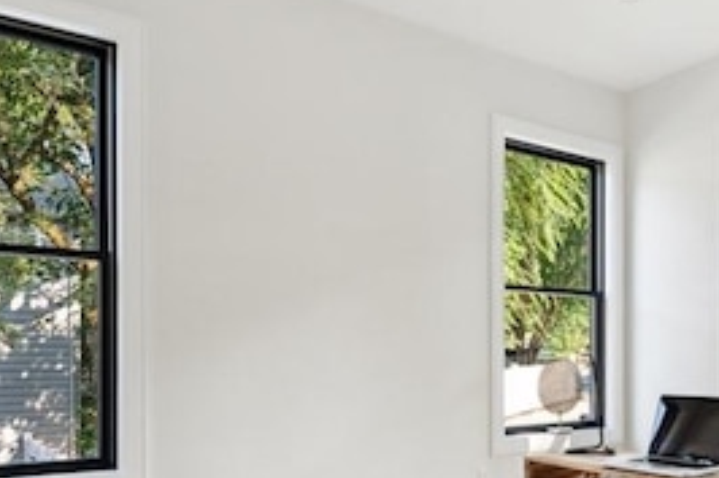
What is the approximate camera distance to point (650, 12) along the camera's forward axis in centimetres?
402

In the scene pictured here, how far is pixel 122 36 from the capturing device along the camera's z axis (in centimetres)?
372

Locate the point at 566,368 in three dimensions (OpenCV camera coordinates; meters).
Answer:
(1.19, 0.74, 4.17)

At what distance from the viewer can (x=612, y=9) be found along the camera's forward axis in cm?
404

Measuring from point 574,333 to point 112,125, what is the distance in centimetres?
289

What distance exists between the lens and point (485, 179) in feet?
14.8

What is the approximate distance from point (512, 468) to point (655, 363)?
1.21 meters

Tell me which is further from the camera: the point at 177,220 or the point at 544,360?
the point at 544,360

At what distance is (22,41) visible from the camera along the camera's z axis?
366cm

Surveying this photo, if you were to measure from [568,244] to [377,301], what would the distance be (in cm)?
157

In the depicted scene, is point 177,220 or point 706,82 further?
point 706,82

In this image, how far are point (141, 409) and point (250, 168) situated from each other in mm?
1211

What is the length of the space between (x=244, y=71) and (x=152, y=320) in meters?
1.25

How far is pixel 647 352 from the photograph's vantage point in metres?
4.69

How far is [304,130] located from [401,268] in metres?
0.84

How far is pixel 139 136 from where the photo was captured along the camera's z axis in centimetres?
365

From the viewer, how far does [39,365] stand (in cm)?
346

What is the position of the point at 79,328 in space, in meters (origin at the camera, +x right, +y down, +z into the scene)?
(-1.15, 0.41, 3.55)

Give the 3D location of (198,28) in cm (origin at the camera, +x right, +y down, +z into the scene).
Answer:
(-67, -91, 388)

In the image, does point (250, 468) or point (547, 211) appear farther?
point (547, 211)

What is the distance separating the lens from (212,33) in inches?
154
